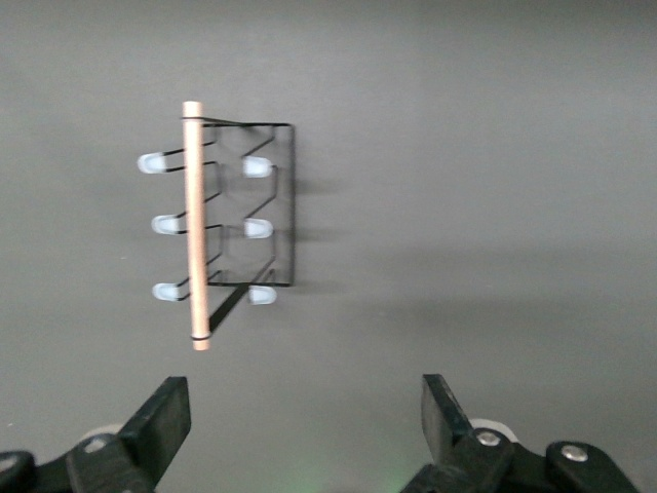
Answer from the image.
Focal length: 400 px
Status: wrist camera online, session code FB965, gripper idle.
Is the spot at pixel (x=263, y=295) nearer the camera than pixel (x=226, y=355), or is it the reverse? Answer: The spot at pixel (x=263, y=295).
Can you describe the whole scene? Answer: A plain grey surface fills the view, with a black wire rack on the left that has a light wooden bar and several whitish, see-through tips. Two black gripper fingers with silver screws reach in from the bottom corners. The rest of the surface is empty apart from some soft shadows.
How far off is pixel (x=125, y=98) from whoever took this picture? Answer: Approx. 53.3 centimetres.
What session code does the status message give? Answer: The session code is FB965.
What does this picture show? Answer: A black wire rack with a wooden rod and pale-tipped prongs lies on a plain grey surface, with two black gripper fingers at the bottom edge.
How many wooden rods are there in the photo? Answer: There is one wooden rod.
